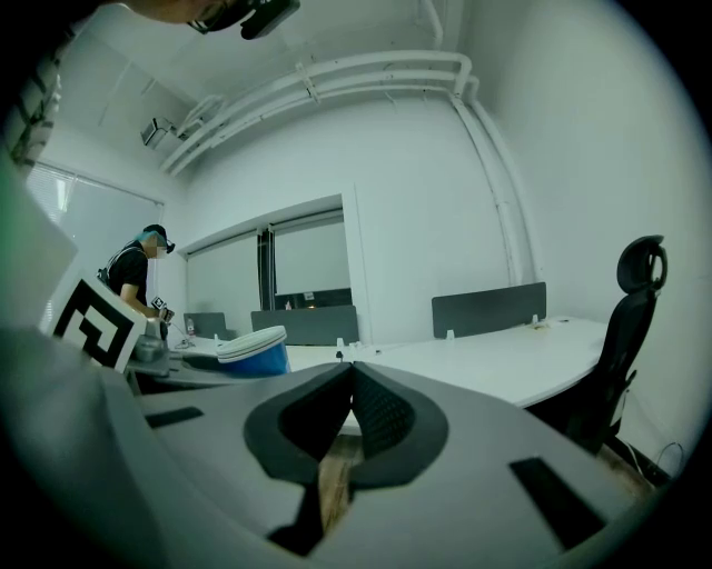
How far back is pixel (361,163) relative to pixel (492,368), as seen by the camera?
(a) 45.8 inches
(b) 168.0 inches
(c) 23.9 inches
(d) 87.7 inches
Answer:
(c) 23.9 inches
How far is pixel (500,318) from where the picture was taken?
(a) 67.0 inches
(b) 14.2 inches
(c) 30.9 inches
Answer:
(c) 30.9 inches
Of pixel (447,299) and pixel (254,251), which sits deeper in the scene?
(a) pixel (447,299)
(b) pixel (254,251)
Answer:
(b) pixel (254,251)
